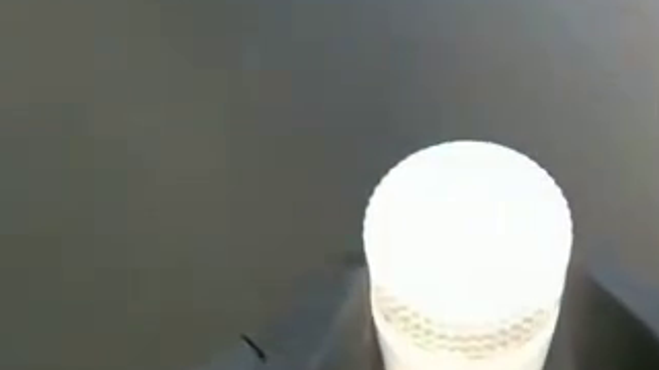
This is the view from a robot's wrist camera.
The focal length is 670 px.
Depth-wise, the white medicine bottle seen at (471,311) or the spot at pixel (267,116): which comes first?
the white medicine bottle seen at (471,311)
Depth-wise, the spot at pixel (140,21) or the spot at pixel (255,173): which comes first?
the spot at pixel (255,173)
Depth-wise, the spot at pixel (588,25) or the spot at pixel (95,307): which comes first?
the spot at pixel (95,307)
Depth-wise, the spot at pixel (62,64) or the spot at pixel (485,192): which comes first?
the spot at pixel (485,192)
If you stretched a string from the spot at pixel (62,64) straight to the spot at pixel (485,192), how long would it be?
0.176 metres
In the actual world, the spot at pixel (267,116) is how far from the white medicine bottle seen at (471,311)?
0.125 metres
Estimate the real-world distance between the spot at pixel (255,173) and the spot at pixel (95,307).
0.053 metres
